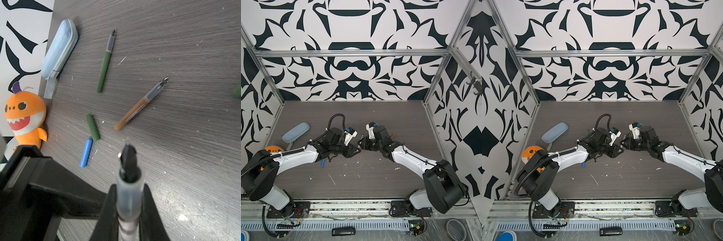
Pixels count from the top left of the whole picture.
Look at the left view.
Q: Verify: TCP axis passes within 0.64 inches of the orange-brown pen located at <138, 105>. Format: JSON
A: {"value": false}
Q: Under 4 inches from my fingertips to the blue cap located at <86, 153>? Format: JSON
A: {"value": false}
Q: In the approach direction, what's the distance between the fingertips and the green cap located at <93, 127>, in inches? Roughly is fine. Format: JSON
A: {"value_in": 8}
